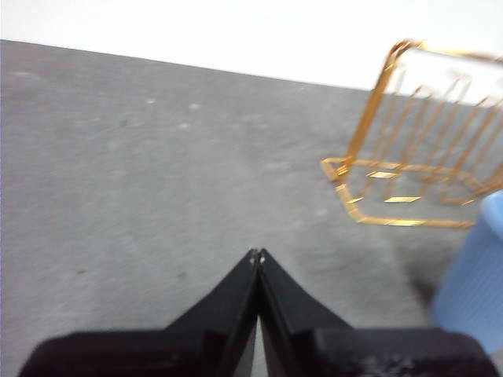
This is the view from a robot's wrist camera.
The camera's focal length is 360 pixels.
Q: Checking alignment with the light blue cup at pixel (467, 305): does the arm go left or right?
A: Right, as far as I can tell.
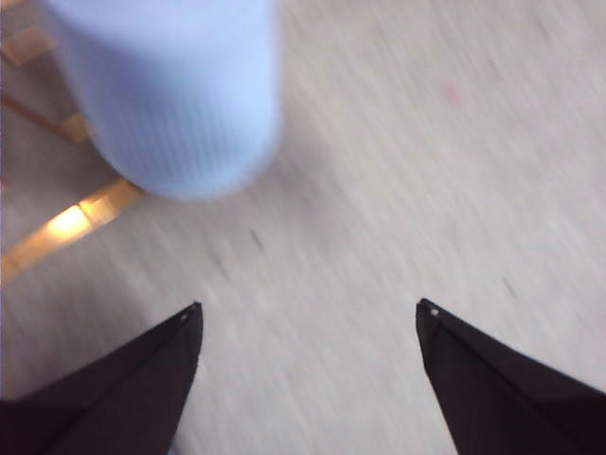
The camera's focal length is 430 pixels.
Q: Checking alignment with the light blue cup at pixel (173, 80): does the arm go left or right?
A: Left, as far as I can tell.
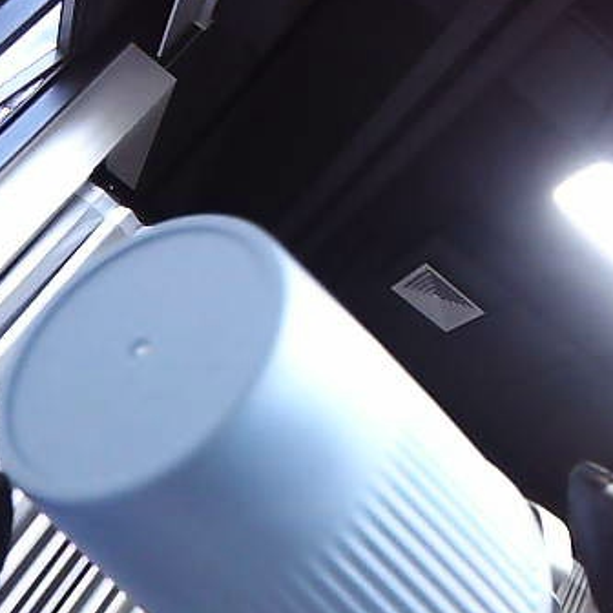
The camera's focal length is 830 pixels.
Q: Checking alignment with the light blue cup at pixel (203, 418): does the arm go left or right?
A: Left, as far as I can tell.
